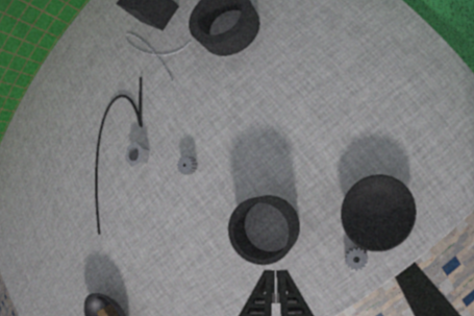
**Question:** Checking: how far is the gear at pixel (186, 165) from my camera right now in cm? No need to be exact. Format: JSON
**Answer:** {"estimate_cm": 43}

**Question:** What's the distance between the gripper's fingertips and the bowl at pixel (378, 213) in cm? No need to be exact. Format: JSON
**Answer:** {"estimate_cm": 26}

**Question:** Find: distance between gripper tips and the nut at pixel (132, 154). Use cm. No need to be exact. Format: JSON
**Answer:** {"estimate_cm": 41}

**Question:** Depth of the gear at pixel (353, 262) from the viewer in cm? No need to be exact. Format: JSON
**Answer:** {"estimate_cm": 37}

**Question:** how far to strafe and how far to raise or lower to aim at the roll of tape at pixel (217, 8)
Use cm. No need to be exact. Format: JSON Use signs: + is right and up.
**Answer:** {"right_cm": -10, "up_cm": 27}

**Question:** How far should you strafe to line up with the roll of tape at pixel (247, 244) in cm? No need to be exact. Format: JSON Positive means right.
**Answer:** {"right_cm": -4}

